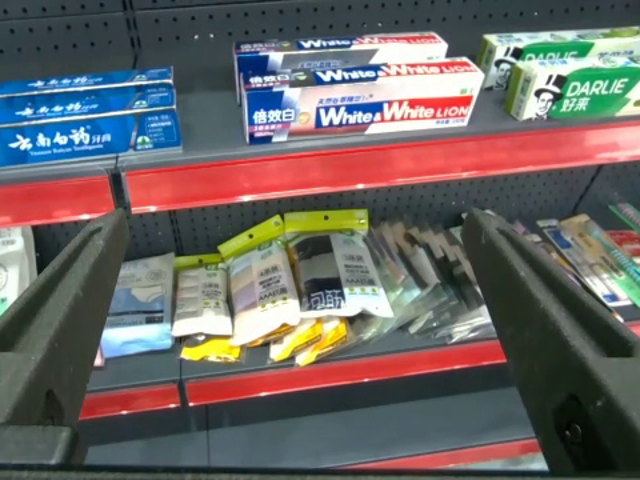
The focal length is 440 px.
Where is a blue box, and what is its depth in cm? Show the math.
Location: (78, 131)
Edges: (73, 103), (79, 159)
Size in pixels = sqrt((79 - 73)^2 + (159 - 103)^2) = 56 px
Real size: about 5.0 cm
Depth = focal length * real size / size in pixels = 440 * 5.0 / 56 = 39.3 cm
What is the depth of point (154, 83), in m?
0.436
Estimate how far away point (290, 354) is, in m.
0.697
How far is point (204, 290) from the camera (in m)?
0.767
